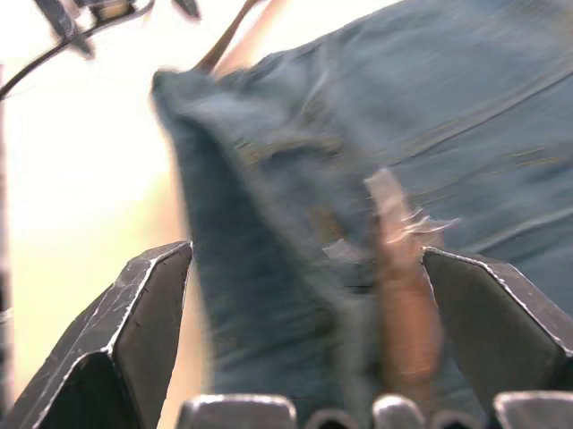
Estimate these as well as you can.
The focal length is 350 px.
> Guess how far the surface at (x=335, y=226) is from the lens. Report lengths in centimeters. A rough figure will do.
The range from the camera to the surface at (x=335, y=226) is 18 centimeters.
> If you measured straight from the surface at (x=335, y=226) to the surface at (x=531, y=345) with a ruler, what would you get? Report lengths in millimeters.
A straight line from the surface at (x=335, y=226) to the surface at (x=531, y=345) would be 123 millimeters long.
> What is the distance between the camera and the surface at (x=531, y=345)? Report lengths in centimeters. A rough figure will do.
The surface at (x=531, y=345) sits 6 centimeters from the camera.
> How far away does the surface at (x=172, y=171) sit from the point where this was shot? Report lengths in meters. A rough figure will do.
The depth of the surface at (x=172, y=171) is 0.22 meters.
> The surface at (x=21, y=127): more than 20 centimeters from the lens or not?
yes
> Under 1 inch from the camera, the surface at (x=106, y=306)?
no
